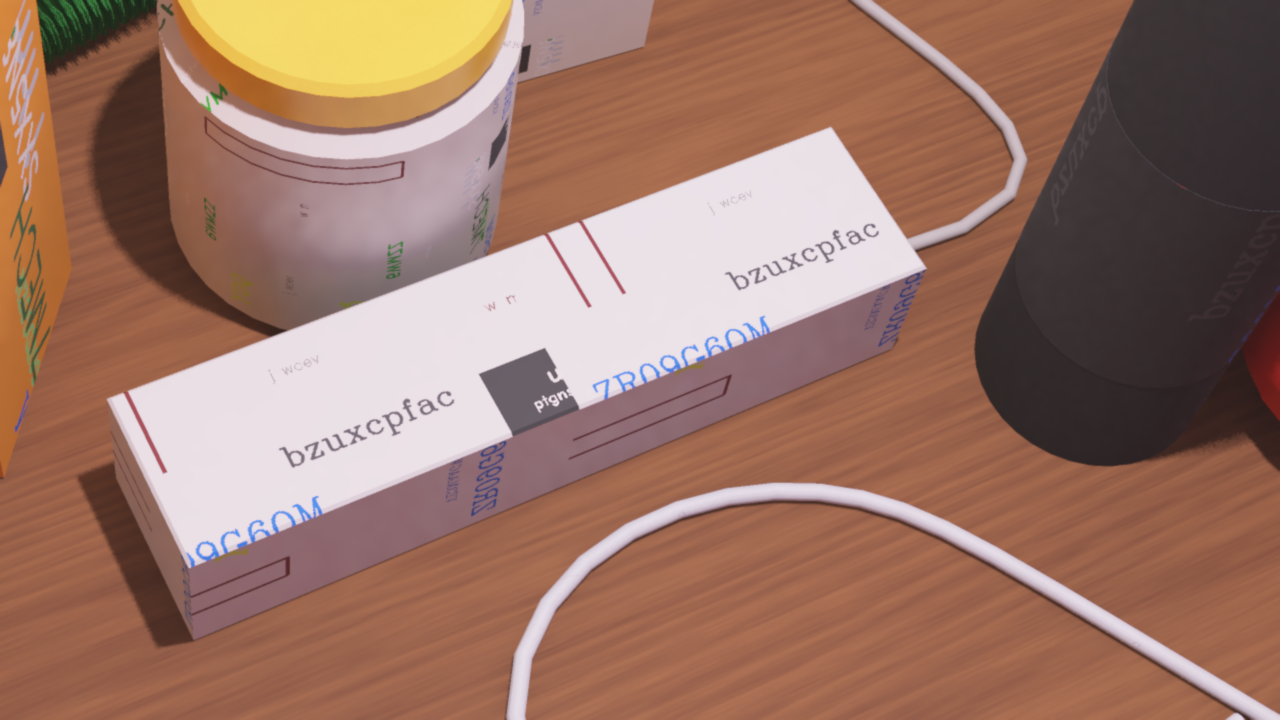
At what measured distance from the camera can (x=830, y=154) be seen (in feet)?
1.945

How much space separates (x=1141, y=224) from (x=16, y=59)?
0.243 meters

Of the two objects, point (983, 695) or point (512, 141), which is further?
point (512, 141)

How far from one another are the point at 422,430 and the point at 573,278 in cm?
5.5

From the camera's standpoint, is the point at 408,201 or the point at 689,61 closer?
the point at 408,201

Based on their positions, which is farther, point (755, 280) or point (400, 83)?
point (755, 280)

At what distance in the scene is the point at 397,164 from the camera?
529 millimetres

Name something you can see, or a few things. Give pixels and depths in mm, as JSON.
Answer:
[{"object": "box", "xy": [507, 378], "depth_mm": 548}]

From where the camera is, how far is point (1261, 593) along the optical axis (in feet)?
1.939

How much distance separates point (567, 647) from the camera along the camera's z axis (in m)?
0.559

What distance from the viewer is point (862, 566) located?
0.580m

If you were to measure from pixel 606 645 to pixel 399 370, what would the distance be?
81mm

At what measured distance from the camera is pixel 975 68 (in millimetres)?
664

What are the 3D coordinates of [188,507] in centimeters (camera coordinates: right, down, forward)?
(-9.8, 3.2, 52.1)

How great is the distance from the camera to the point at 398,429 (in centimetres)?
53.7

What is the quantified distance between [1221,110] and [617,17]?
198 millimetres

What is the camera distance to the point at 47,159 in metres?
0.543

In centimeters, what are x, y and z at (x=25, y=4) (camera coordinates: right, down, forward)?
(-12.7, -7.4, 49.5)
